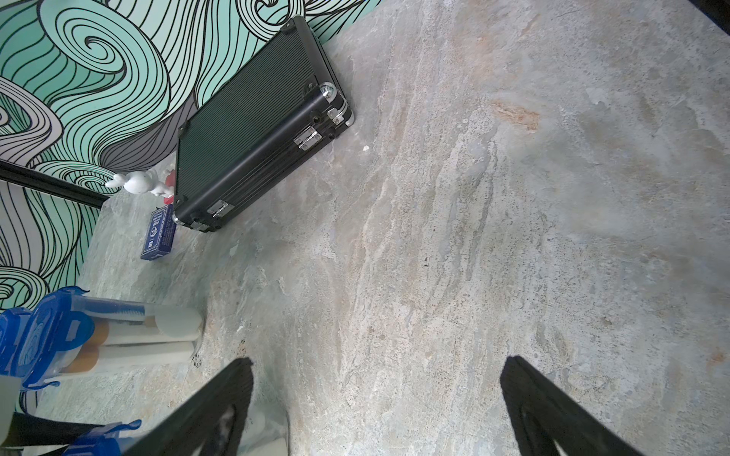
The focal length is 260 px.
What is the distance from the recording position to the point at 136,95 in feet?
1.638

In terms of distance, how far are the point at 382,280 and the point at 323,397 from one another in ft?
0.404

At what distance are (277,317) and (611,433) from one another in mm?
308

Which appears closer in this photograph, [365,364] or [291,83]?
[365,364]

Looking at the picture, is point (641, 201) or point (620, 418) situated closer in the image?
point (620, 418)

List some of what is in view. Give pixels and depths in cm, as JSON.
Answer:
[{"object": "black ribbed briefcase", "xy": [253, 121], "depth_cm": 35.9}, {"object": "dark-blue card box", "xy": [158, 233], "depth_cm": 47.3}]

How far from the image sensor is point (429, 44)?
0.347 metres

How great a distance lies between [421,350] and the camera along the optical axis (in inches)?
9.13

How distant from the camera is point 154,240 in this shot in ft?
1.543

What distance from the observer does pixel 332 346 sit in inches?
10.58

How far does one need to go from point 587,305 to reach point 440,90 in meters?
0.256

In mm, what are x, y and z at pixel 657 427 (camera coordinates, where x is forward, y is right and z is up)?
(162, 181, -120)

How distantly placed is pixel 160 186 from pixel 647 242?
0.680m

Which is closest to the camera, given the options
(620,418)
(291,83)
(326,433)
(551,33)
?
(620,418)

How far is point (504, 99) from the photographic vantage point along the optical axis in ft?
0.904

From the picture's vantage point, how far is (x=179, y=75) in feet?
1.591

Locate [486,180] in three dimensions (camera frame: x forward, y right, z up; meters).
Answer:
(0.257, 0.114, 0.042)
